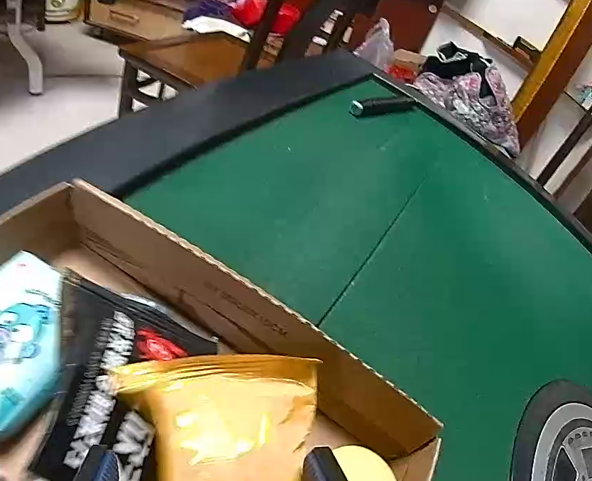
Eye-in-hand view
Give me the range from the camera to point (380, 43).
1666 mm

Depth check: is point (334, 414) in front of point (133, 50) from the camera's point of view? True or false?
true

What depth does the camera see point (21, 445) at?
121 mm

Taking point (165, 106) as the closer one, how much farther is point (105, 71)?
1564 mm

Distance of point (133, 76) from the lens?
1091 mm

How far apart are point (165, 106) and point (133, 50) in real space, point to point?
898 mm

